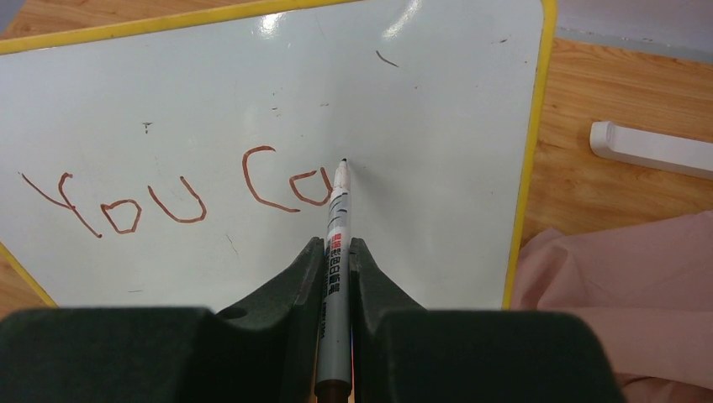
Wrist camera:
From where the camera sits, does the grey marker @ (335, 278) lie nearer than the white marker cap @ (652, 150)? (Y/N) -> Y
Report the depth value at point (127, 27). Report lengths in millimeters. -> 171 millimeters from the camera.
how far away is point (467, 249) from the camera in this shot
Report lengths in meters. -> Point (467, 249) sits about 0.248 meters away.
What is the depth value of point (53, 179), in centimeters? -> Around 21.1 centimeters.
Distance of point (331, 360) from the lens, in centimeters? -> 9.2 centimeters, roughly.
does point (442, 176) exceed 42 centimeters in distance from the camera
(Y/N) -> N
